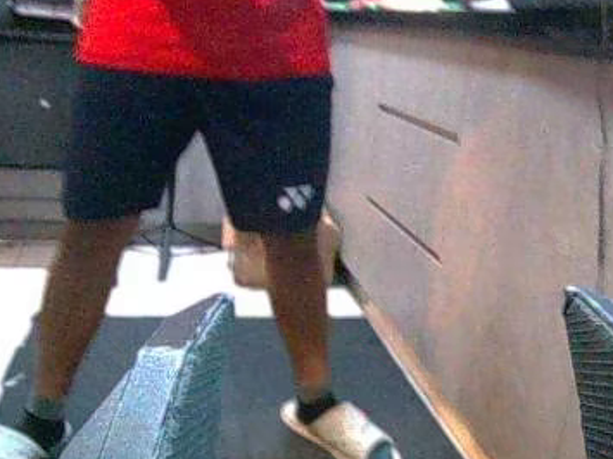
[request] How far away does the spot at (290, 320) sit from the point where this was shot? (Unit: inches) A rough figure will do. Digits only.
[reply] 50
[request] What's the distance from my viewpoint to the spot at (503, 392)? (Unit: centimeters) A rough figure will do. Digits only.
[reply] 121
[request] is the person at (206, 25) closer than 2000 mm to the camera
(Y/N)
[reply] Y.
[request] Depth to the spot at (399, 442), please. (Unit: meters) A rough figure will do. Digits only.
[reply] 1.36
